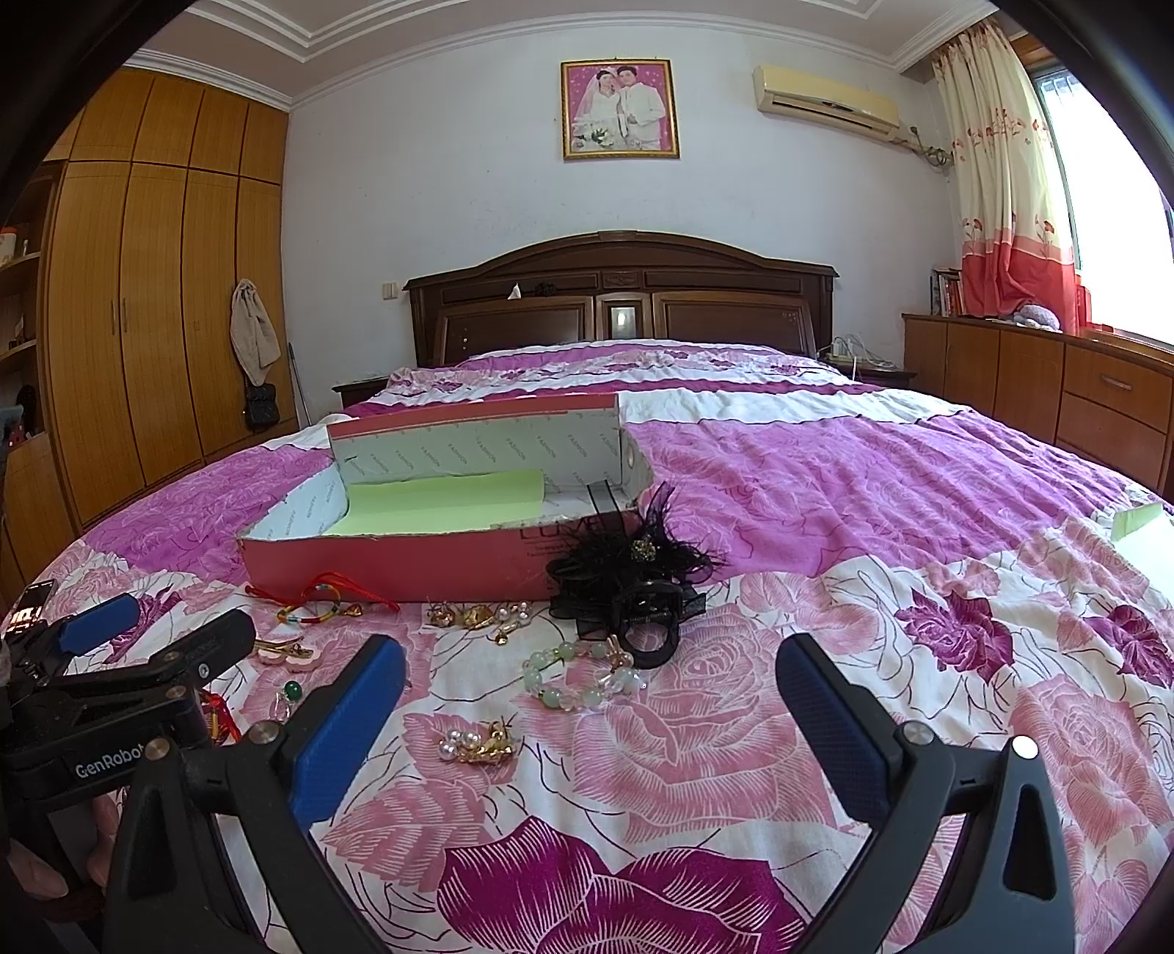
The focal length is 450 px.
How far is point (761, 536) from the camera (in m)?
0.28
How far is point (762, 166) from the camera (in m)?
1.56
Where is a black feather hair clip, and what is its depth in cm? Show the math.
Position in the image: (617, 581)
Edges: (578, 628), (696, 547)
Apparent size = √((696 − 578)² + (628 − 547)²) = 143 px
Actual size ≈ 7.1 cm
Depth = focal length × actual size ÷ apparent size = 450 × 7.1 ÷ 143 = 22.3 cm
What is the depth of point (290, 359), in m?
2.05
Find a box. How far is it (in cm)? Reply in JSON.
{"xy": [572, 439], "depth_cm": 36.5}
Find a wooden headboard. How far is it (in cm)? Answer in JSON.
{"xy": [596, 286], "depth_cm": 184.7}
